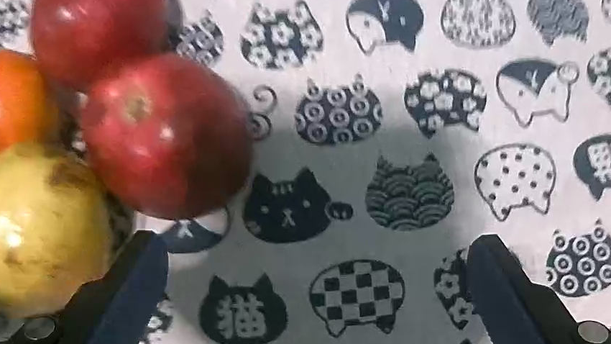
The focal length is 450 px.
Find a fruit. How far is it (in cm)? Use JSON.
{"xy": [164, 127], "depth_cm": 15.2}
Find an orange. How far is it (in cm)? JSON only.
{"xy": [1, 101], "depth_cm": 16.2}
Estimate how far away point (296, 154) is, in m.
0.206
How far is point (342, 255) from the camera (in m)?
0.188
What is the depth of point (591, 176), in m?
0.187
